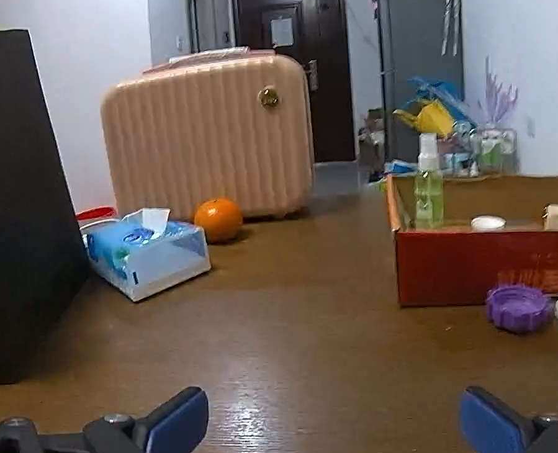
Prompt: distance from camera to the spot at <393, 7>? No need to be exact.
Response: I'd estimate 274 cm.

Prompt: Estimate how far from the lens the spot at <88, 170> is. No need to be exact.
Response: It's roughly 283 cm from the lens.

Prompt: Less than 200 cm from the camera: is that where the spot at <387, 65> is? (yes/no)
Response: No

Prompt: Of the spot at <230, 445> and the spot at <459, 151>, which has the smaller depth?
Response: The spot at <230, 445>.

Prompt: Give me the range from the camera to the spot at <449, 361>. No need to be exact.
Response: Looks like 30 cm.

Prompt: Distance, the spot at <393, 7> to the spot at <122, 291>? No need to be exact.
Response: approx 286 cm

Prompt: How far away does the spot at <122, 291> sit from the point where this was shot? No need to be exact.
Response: 48 cm from the camera.

